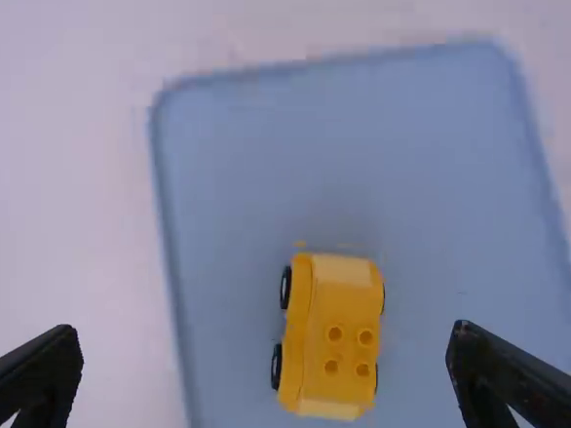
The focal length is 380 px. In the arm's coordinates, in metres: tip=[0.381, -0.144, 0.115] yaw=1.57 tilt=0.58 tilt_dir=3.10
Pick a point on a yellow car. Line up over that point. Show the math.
Yellow car: pixel (324, 369)
Where the gripper would land: (257, 287)
Gap right in the image ≈ 0.032 m
Gap up in the image ≈ -0.034 m
Image right, in the arm's axes = (cos(yaw), sin(yaw)) = (cos(1.57), sin(1.57)) = (0.001, 1.000)
Image up, in the arm's axes = (-sin(yaw), cos(yaw)) = (-1.000, 0.001)
Move = gap right × image right + gap up × image up = 0.032 × (0.001, 1.000) + (-0.034) × (-1.000, 0.001) = (0.034, 0.032) m
New position = tip + move = (0.381, -0.144) + (0.034, 0.032) = (0.415, -0.112) m
Distance to move = √(0.034² + 0.032²) = 0.047 m
Lined up before the move (within 0.02 m)? 0.047 ≥ 0.02, so no
